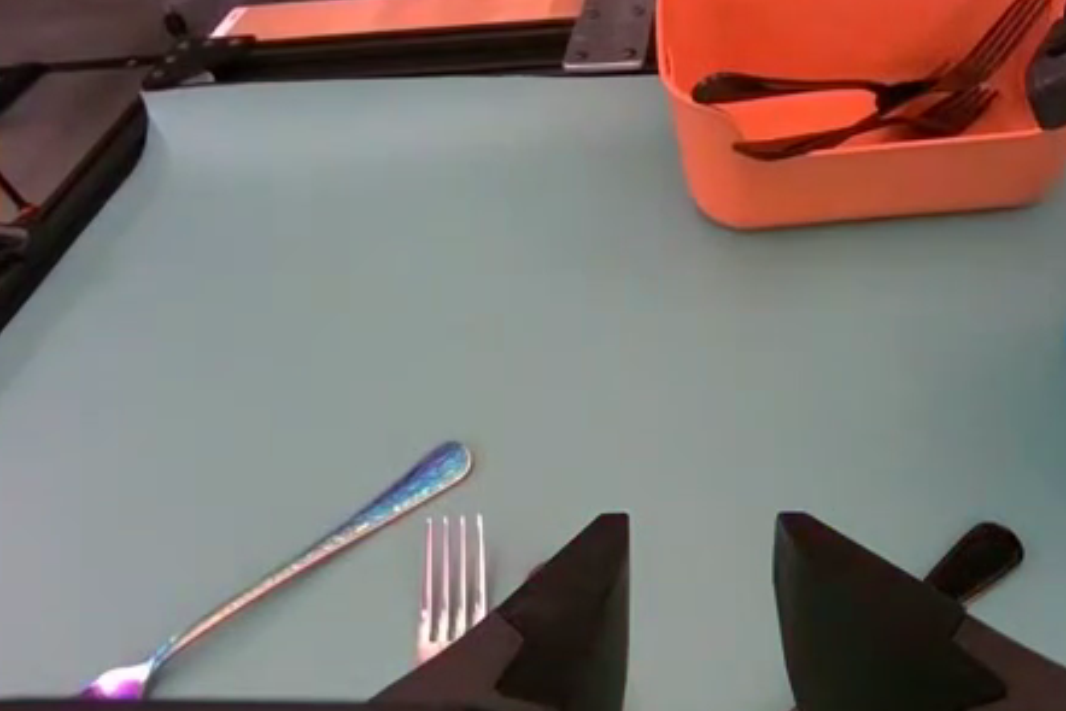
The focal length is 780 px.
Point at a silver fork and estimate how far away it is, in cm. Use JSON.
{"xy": [452, 577], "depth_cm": 28.7}
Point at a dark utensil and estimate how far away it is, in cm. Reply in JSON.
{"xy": [982, 557], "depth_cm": 26.7}
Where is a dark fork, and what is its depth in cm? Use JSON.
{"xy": [961, 109], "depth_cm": 42.1}
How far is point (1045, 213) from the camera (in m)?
0.375
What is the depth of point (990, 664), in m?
0.064
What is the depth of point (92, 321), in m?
0.402
